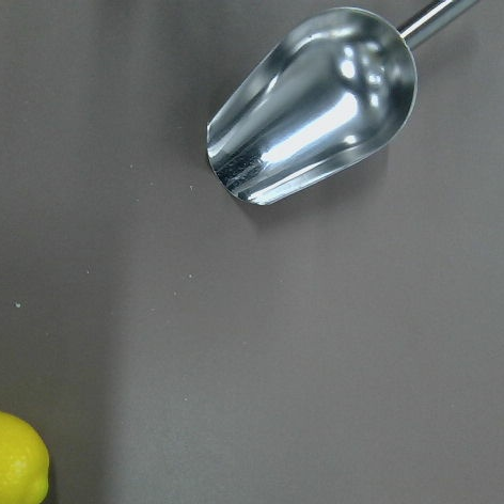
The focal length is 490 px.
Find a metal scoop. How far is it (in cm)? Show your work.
Position in the image: (331, 95)
Opposite edges: (290, 32), (394, 136)
Apparent size = √((394 - 290)² + (136 - 32)²) = 147 px
Physical size ≈ 9.6 cm
Depth = focal length × physical size / apparent size = 490 × 9.6 / 147 = 32.0 cm
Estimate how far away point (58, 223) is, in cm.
34.1
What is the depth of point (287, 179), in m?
0.339
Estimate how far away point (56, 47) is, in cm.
34.3
